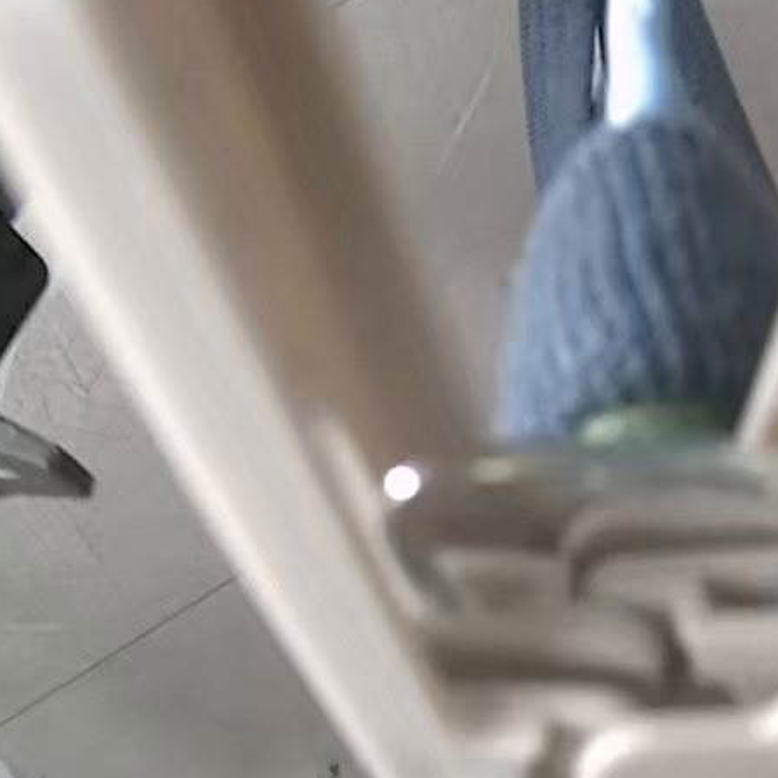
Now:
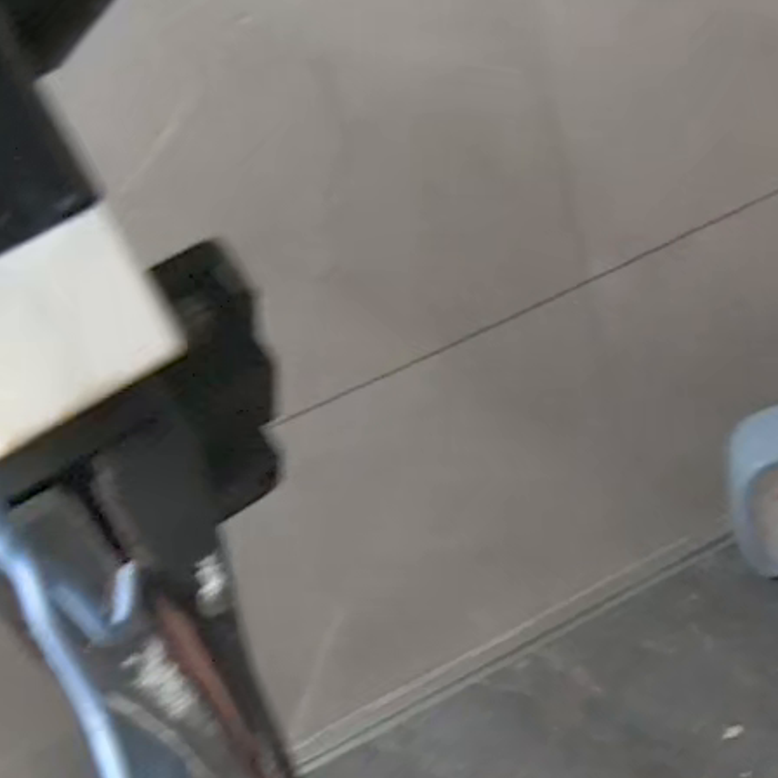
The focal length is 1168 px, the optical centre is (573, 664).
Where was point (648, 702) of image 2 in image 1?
out of view
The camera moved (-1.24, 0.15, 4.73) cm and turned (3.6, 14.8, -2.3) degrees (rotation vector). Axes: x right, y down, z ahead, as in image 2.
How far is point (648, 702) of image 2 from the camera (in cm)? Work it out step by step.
Same point in image 1: out of view, so can't triangulate
Estimated depth ≈ 73.4 cm
